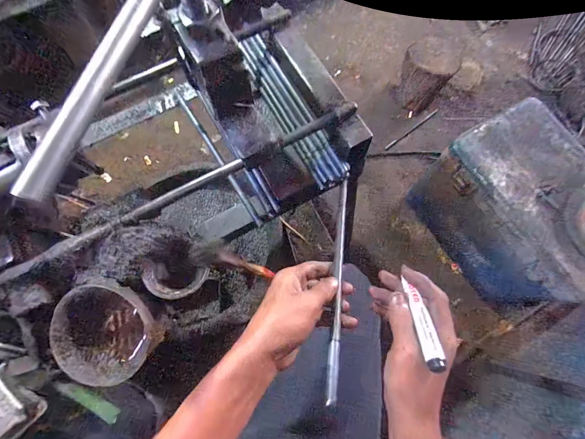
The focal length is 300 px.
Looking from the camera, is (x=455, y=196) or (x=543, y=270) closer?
(x=543, y=270)

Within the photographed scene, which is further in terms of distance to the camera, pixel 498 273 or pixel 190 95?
pixel 498 273

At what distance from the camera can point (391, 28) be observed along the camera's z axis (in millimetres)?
1485

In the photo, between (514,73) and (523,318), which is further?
(514,73)

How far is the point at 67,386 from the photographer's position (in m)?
0.42

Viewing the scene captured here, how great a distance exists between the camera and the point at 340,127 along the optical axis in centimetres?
43.4

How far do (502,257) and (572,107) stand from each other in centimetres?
96.3

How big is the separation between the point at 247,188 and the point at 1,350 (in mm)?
395

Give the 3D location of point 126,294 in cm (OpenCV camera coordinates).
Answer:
(-21.9, 9.9, 40.0)

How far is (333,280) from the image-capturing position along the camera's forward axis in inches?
13.65

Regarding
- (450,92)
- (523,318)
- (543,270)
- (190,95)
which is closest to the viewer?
(190,95)

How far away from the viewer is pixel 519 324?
0.94 metres

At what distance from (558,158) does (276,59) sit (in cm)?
80.1

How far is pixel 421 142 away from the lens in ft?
4.23

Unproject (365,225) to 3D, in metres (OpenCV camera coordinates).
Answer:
(0.283, 0.023, 1.171)

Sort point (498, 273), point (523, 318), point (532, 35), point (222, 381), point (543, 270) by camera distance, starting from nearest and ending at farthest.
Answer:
point (222, 381) → point (543, 270) → point (498, 273) → point (523, 318) → point (532, 35)

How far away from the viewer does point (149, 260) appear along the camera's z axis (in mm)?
408

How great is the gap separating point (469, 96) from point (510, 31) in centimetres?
44.2

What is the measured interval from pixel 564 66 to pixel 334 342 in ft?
5.74

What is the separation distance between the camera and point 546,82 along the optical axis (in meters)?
1.30

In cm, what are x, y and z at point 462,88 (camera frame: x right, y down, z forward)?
(71.9, -55.3, 127.5)

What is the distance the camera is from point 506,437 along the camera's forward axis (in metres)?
0.61

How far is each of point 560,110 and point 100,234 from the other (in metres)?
1.74
